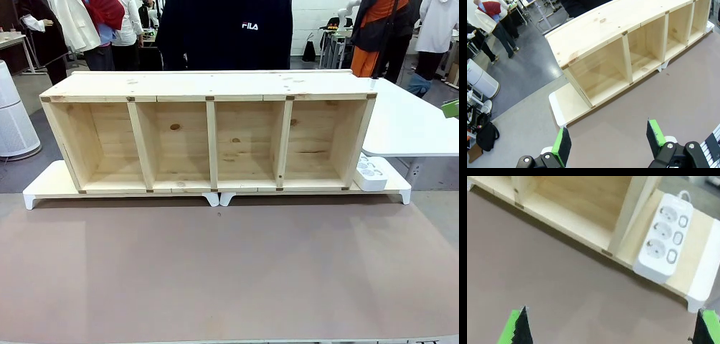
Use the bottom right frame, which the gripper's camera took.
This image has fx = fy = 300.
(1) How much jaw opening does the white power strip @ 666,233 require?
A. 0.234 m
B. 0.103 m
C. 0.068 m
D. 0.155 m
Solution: C
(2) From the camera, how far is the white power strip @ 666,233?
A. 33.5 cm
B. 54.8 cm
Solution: B
